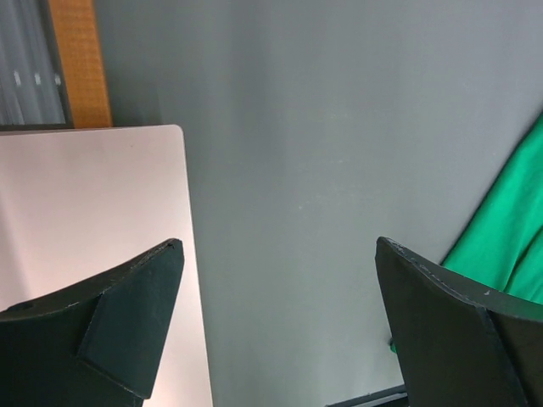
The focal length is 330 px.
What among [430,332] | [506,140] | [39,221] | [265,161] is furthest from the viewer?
[506,140]

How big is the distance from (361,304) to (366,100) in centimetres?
19.4

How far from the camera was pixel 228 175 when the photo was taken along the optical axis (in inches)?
9.73

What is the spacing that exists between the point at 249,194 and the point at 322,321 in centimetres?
15.2

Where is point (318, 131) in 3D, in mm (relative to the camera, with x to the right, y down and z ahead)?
(33, -55, 255)

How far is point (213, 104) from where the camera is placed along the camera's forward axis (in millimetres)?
228

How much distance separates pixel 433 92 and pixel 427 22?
0.175ft

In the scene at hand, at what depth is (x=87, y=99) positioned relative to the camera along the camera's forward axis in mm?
194

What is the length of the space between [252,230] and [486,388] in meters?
0.208

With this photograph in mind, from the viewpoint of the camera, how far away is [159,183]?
210 mm

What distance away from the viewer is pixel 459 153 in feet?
0.975

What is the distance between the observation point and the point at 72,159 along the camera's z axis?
0.617 ft

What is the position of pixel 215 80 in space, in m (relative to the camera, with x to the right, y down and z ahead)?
(-0.041, -0.084, 0.223)

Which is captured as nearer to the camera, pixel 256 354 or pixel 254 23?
pixel 254 23

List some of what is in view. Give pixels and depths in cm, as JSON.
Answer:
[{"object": "green cloth", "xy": [509, 229], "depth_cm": 33.4}, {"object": "pale pink board", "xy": [85, 212], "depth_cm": 20.1}]

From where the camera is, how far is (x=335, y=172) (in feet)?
0.886

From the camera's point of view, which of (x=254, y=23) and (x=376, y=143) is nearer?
(x=254, y=23)

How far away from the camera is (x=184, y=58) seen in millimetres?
214
